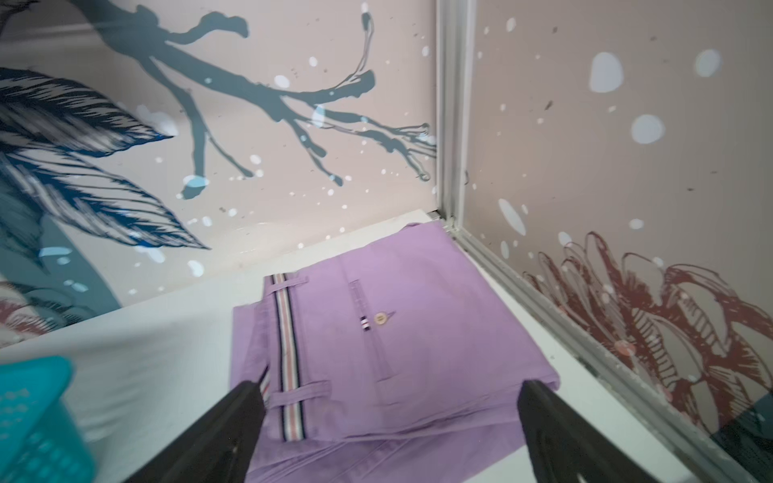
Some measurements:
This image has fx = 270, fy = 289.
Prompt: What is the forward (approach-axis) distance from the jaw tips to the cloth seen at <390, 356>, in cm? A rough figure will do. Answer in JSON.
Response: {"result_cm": 13}

